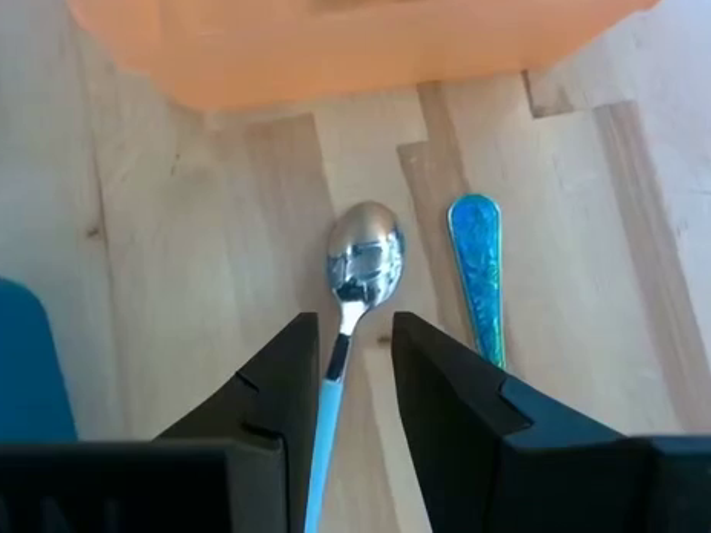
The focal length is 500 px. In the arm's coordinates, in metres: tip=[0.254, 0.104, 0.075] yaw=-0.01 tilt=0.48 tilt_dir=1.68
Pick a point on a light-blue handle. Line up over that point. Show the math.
Light-blue handle: pixel (330, 397)
Going straight down, the gripper lands at: (361, 328)
Gap right in the picture ≈ -0.012 m
Gap up in the picture ≈ -0.025 m
Picture right, in the arm's axes = (cos(yaw), sin(yaw)) = (cos(-0.01), sin(-0.01)) = (1.000, -0.010)
Picture up, in the arm's axes = (-sin(yaw), cos(yaw)) = (0.010, 1.000)
Move = gap right * picture right + gap up * picture up = -0.012 * (1.000, -0.010) + (-0.025) * (0.010, 1.000) = (-0.012, -0.025) m
New position = tip + move = (0.254, 0.104) + (-0.012, -0.025) = (0.242, 0.079) m
Length of the move = sqrt((-0.012)^2 + (-0.025)^2) = 0.028 m
Already lined up (within 0.02 m)? 0.028 >= 0.02, so no
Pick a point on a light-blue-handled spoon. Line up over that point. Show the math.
Light-blue-handled spoon: pixel (368, 247)
Going straight down, the gripper lands at: (361, 328)
Gap right in the picture ≈ 0.003 m
Gap up in the picture ≈ 0.031 m
Picture right, in the arm's axes = (cos(yaw), sin(yaw)) = (cos(-0.01), sin(-0.01)) = (1.000, -0.010)
Picture up, in the arm's axes = (-sin(yaw), cos(yaw)) = (0.010, 1.000)
Move = gap right * picture right + gap up * picture up = 0.003 * (1.000, -0.010) + 0.031 * (0.010, 1.000) = (0.003, 0.031) m
New position = tip + move = (0.254, 0.104) + (0.003, 0.031) = (0.257, 0.135) m
Length of the move = sqrt(0.003^2 + 0.031^2) = 0.031 m
Already lined up (within 0.02 m)? 0.031 >= 0.02, so no
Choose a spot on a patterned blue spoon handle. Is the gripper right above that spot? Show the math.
Patterned blue spoon handle: pixel (472, 216)
Going straight down, the gripper lands at: (361, 328)
Gap right in the picture ≈ 0.044 m
Gap up in the picture ≈ 0.043 m
Picture right, in the arm's axes = (cos(yaw), sin(yaw)) = (cos(-0.01), sin(-0.01)) = (1.000, -0.010)
Picture up, in the arm's axes = (-sin(yaw), cos(yaw)) = (0.010, 1.000)
Move = gap right * picture right + gap up * picture up = 0.044 * (1.000, -0.010) + 0.043 * (0.010, 1.000) = (0.044, 0.043) m
New position = tip + move = (0.254, 0.104) + (0.044, 0.043) = (0.298, 0.147) m
Length of the move = sqrt(0.044^2 + 0.043^2) = 0.062 m
Lined up (within 0.02 m)? 0.062 >= 0.02, so no
